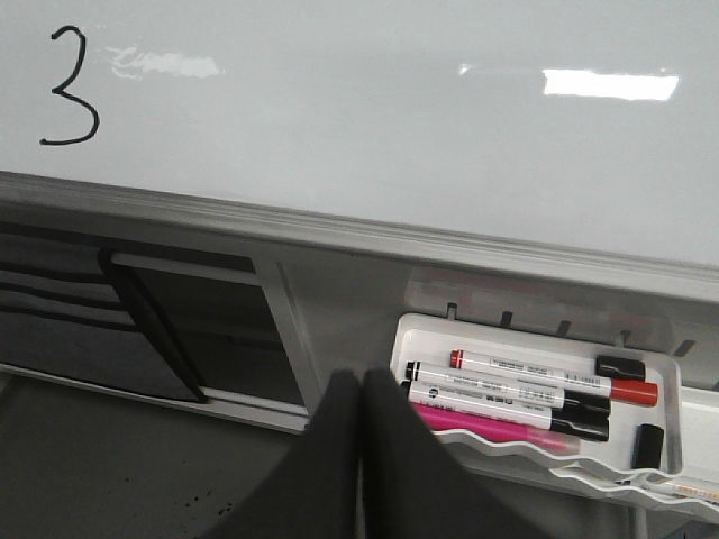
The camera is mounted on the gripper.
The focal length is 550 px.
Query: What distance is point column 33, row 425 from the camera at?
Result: 114.9 centimeters.
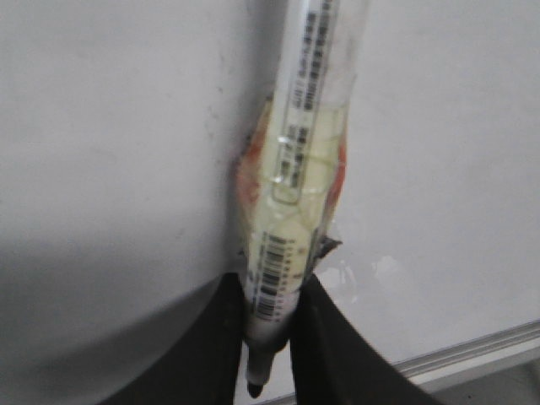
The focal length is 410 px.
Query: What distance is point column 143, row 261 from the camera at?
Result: 10.7 centimeters.
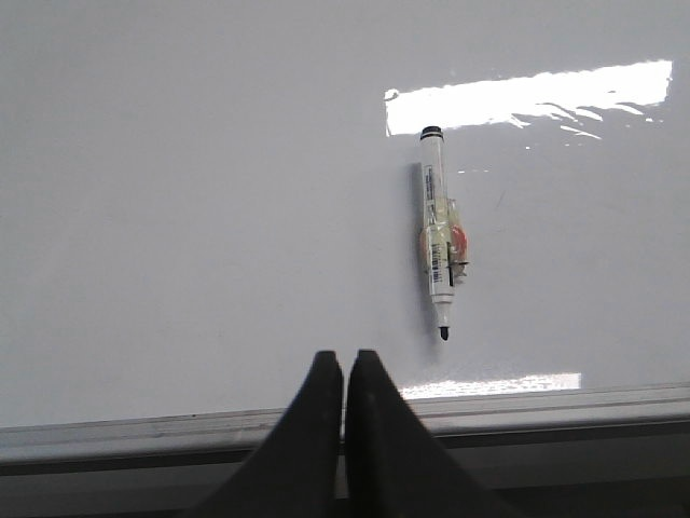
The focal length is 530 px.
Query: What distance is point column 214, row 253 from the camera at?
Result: 34.8 centimeters.
